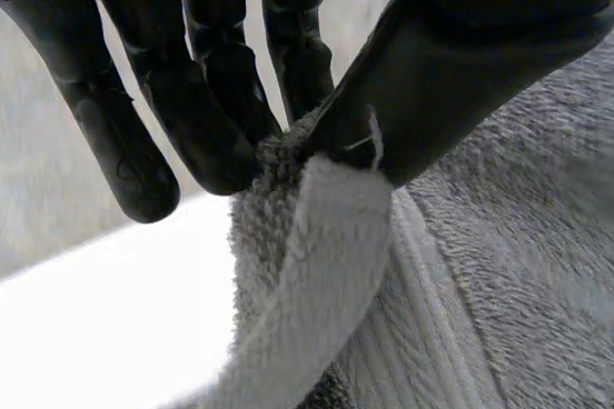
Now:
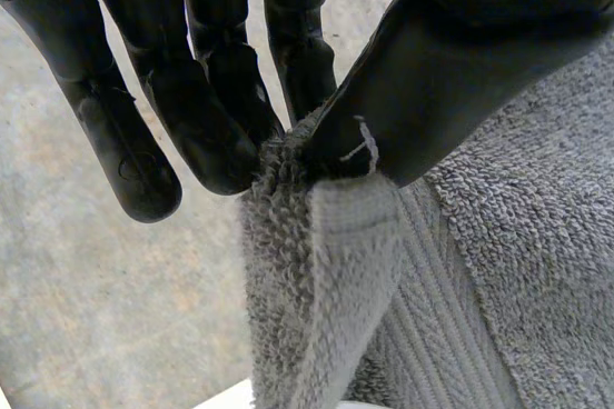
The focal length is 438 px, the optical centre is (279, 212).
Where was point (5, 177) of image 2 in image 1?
out of view
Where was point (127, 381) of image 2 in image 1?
[5, 208]
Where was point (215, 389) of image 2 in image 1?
[115, 225]
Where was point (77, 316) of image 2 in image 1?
out of view
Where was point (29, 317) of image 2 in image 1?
out of view
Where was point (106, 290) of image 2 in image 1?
out of view
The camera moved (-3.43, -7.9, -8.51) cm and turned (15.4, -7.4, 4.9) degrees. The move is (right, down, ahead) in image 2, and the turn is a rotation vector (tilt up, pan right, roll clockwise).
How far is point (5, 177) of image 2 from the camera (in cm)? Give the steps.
Match in image 1: out of view, so can't triangulate
Estimated depth ≈ 58.3 cm
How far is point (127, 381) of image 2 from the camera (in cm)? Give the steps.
Match in image 1: (5, 208)
Lens distortion: small
With the camera's turn undone = (5, 208) rotated by (-15.4, 7.4, -4.9) degrees = (75, 345)
Disparity in x = 75 - 127 = -52 px
Pixels from centre = 75 - 279 = -204 px
Depth = (focal length × move right - pixels from centre × move ahead) / disparity = (438 × (-3.43) - (-204) × (-8.51)) / (-52) = (-1502.34 - 1736.04) / (-52) = -3238.38 / (-52) = 62.3 cm
